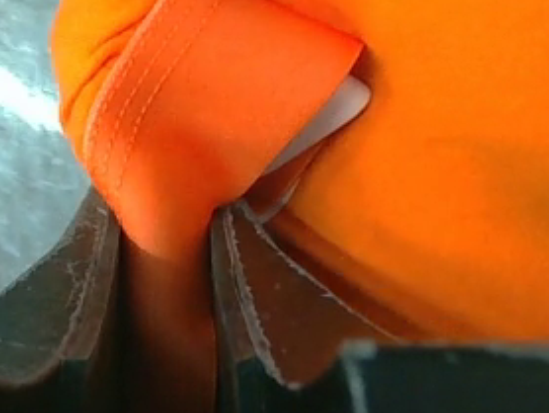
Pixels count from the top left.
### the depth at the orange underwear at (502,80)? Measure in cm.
10.9 cm

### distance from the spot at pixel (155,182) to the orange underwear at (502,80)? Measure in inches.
2.0 in

